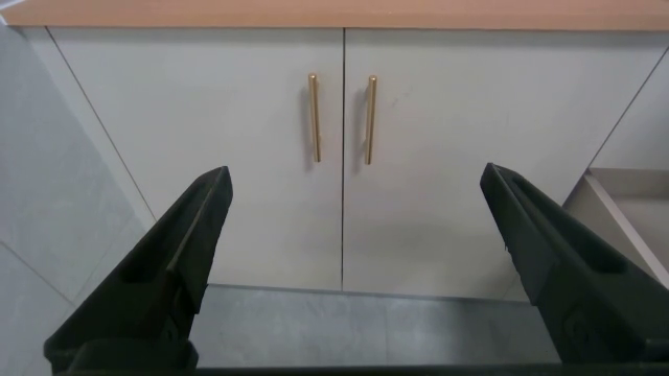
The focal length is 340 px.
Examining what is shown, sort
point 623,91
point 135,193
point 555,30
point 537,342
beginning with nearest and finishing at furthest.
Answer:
point 555,30 < point 623,91 < point 135,193 < point 537,342

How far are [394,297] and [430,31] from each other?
2.365 ft

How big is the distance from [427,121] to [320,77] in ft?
0.557

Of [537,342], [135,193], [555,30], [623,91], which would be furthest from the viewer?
[537,342]

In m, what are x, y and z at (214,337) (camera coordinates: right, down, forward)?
(-0.307, 0.384, 0.871)

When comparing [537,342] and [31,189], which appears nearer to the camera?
[31,189]

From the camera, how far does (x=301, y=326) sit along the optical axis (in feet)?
2.908

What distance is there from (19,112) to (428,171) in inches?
23.53

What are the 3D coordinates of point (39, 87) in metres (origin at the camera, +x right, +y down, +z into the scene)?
(-0.414, -0.147, 0.466)

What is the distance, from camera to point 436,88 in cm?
45.8

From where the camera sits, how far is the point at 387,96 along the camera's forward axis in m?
0.472

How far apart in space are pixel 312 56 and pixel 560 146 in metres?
0.407

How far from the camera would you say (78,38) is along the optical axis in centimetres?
43.9

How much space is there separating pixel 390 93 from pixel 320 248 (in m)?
0.383

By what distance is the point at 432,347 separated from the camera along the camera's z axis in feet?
2.795

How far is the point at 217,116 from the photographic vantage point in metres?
0.510

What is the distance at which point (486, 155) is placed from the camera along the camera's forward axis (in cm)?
53.7

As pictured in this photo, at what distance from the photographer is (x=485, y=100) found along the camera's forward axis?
1.539 feet

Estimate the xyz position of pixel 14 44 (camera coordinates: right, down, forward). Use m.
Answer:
(-0.415, -0.192, 0.431)

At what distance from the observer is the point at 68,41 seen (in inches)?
17.48

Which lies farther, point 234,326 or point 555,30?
point 234,326

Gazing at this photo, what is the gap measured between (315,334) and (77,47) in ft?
2.532

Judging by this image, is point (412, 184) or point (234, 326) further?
point (234, 326)
